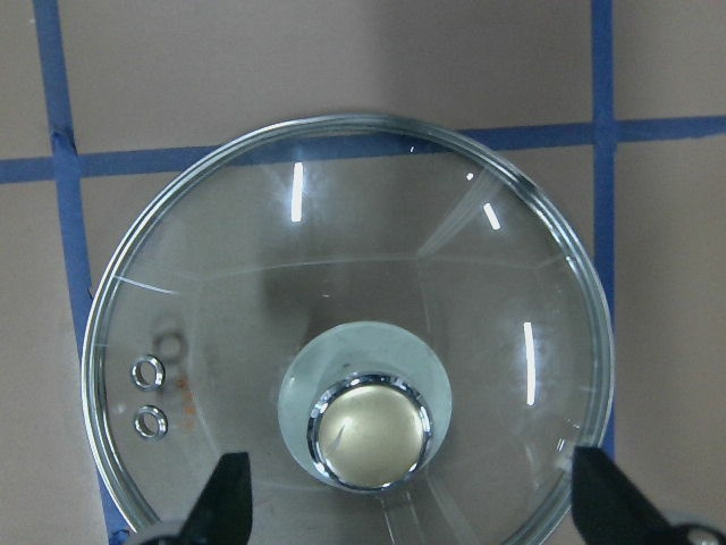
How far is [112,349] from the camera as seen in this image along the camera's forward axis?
23.1cm

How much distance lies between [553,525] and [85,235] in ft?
0.834

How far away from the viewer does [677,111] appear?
24.1cm

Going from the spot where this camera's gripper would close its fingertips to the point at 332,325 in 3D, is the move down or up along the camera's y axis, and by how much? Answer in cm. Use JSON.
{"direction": "up", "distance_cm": 3.4}

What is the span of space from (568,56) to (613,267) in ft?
0.324

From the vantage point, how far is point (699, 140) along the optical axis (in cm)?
24.3

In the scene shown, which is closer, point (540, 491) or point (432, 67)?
point (432, 67)

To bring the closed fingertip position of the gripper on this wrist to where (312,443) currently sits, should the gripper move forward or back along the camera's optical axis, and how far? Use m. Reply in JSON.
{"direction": "forward", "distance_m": 0.023}

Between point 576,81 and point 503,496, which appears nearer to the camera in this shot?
point 576,81

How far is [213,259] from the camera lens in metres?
0.229

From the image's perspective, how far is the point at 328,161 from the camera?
0.752 ft

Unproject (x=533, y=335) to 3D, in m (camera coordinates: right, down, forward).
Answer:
(0.078, 0.030, 0.247)

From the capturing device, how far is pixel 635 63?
237mm

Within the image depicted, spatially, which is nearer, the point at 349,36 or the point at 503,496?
the point at 349,36

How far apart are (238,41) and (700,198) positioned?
222 mm

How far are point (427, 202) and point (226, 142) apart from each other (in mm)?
91

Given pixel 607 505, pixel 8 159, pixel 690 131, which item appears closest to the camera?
pixel 607 505

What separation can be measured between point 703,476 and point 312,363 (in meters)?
0.214

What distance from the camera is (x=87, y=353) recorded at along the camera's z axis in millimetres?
230

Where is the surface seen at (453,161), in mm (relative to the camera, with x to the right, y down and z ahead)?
(38, -49, 234)

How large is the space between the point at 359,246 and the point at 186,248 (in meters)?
0.075

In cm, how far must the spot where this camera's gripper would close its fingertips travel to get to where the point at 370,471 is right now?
2.6

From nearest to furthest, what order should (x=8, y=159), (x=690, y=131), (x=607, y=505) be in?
(x=607, y=505) → (x=8, y=159) → (x=690, y=131)

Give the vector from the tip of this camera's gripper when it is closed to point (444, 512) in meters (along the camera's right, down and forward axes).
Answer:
(0.025, 0.058, 0.094)

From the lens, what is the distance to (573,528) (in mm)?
262

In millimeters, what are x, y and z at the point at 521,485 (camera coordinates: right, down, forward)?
(75, 104, 256)

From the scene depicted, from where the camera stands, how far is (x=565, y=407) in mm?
252
